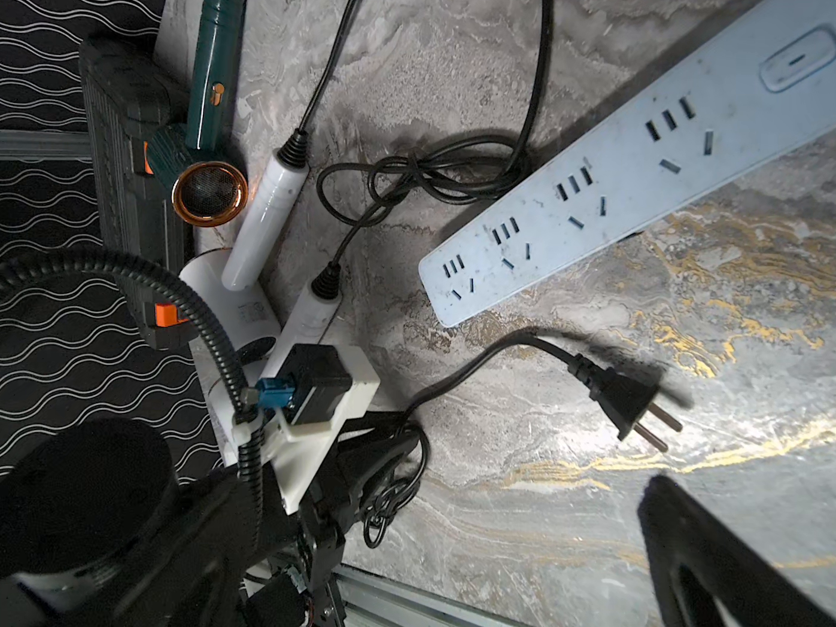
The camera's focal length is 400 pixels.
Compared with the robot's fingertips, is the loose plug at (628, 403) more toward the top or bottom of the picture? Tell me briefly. The loose plug at (628, 403) is nearer the top of the picture than the robot's fingertips.
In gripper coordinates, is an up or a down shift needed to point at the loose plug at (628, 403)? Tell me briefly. You'd move down.
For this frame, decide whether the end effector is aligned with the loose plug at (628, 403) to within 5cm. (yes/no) no
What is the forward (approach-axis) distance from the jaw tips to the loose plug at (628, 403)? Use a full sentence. Depth-wise, along the approach, the loose plug at (628, 403) lies in front of the fingers by 9cm.
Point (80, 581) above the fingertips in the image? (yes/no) No.
